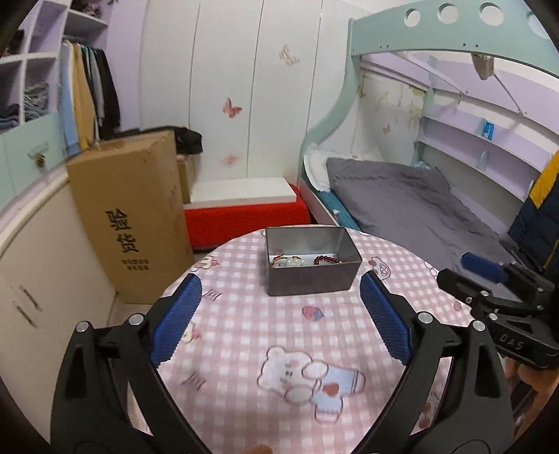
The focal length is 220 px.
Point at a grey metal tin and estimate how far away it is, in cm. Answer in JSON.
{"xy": [310, 279], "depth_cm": 30.7}
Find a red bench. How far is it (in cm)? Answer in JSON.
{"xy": [244, 217], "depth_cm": 124.0}
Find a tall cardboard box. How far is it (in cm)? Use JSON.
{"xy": [129, 223], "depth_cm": 71.3}
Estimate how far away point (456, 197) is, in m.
1.291
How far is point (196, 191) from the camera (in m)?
1.284
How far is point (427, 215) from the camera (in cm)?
97.6
